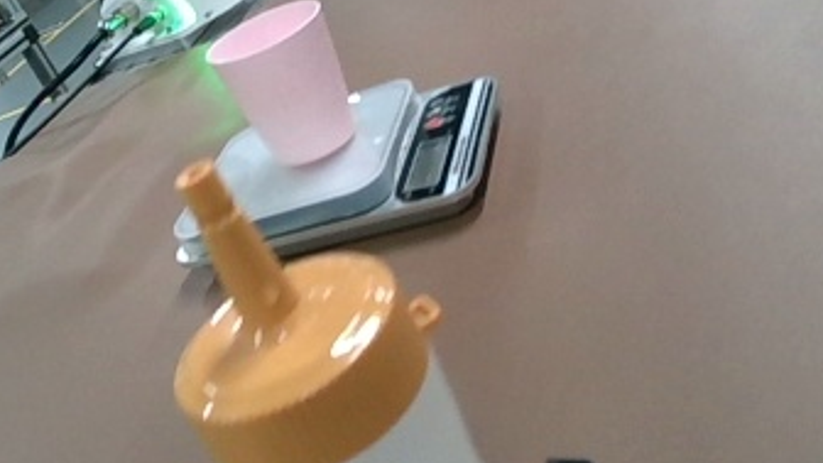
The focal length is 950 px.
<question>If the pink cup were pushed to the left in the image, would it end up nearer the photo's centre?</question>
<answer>No</answer>
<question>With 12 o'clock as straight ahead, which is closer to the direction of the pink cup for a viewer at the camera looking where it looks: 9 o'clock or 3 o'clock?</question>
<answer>9 o'clock</answer>
